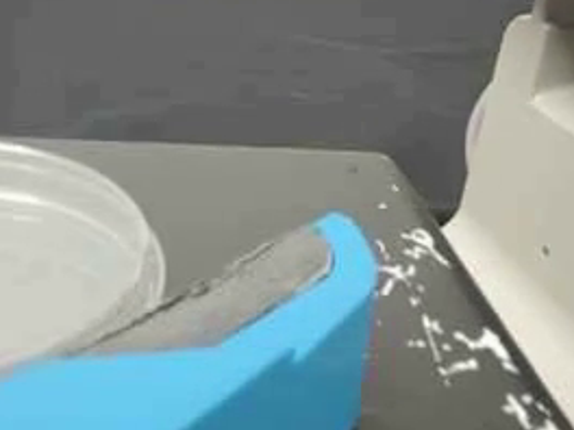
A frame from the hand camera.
1. Of the two, the spot at pixel (272, 168) and the spot at pixel (390, 385), which one is farther back?
the spot at pixel (272, 168)
2. Give the depth of the spot at pixel (546, 61) relative to the camera. I need it in centimeters. Round it.
roughly 45 centimeters
3. How far into the scene is the spot at pixel (316, 174), counting from the camera? I need it in centimeters. Round it.
roughly 27 centimeters
